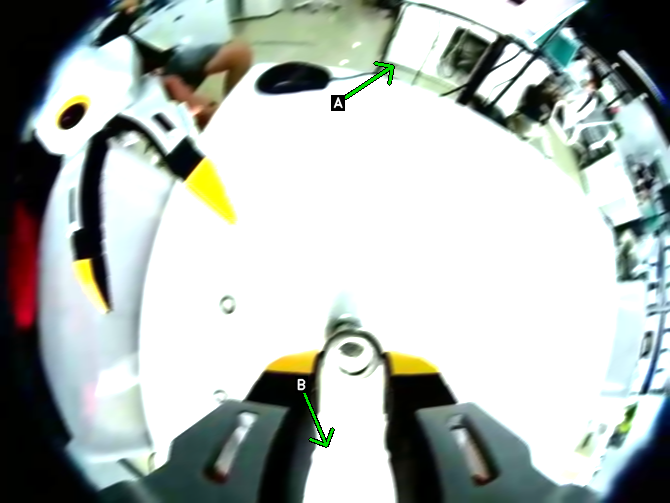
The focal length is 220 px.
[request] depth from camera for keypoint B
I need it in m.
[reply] about 0.180 meters
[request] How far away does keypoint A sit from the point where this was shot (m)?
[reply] about 1.292 meters
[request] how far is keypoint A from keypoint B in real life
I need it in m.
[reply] about 2.115 meters
